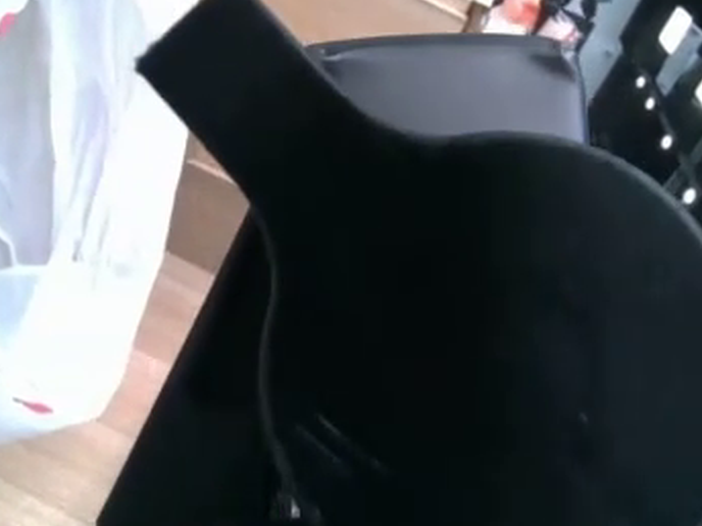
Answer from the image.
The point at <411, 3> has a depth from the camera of 71.2cm.
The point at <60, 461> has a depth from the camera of 62.9cm.
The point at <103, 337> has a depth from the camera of 50.8cm.
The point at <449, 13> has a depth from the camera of 70.8cm.
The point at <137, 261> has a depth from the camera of 52.5cm.
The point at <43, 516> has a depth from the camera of 58.4cm.
